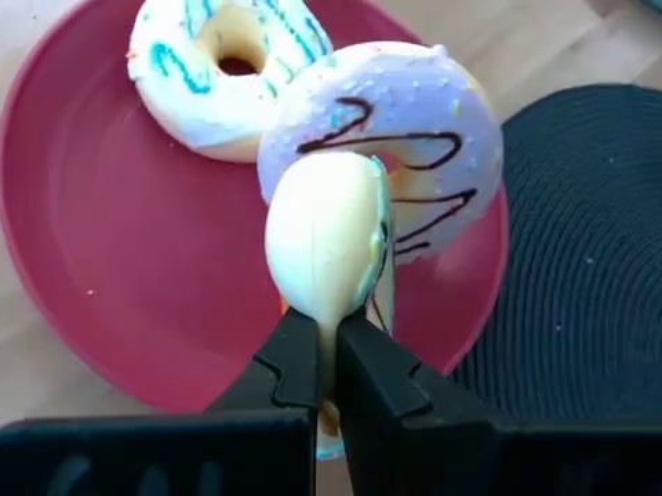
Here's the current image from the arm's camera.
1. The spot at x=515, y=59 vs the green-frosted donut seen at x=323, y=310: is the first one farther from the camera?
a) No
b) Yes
b) Yes
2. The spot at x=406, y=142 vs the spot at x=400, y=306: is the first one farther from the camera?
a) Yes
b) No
b) No
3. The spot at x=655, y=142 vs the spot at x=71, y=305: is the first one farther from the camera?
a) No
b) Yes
b) Yes
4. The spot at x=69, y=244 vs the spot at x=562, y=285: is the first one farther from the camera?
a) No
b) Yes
a) No
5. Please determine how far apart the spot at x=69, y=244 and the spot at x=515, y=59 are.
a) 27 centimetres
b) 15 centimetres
a) 27 centimetres
